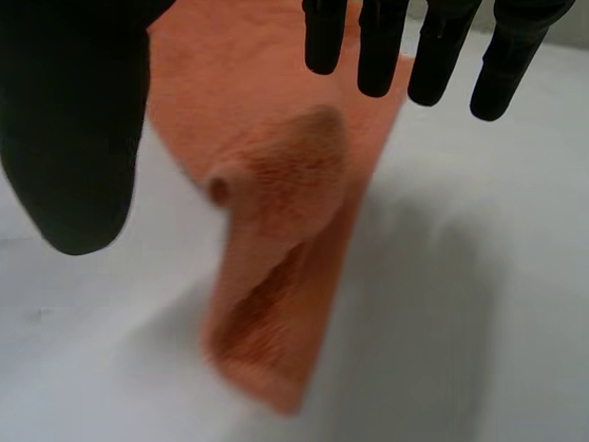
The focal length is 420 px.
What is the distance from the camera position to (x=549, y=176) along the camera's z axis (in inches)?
10.14

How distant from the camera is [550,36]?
564mm

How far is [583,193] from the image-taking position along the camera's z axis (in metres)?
0.248

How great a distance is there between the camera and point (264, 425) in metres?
0.163
